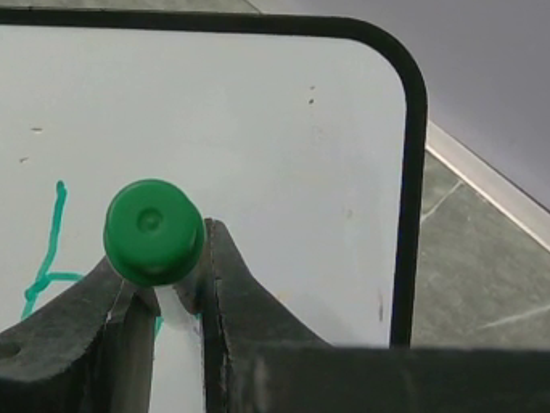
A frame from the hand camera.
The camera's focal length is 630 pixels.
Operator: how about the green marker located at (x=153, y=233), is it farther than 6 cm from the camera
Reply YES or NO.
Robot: YES
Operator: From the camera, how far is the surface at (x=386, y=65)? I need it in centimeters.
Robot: 18.4 cm
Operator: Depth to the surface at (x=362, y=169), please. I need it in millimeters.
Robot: 185 mm
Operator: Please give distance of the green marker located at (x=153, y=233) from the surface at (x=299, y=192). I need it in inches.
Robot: 3.7 in
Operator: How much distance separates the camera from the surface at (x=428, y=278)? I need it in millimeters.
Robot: 358 mm
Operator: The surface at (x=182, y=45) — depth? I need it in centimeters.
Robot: 18.6 cm
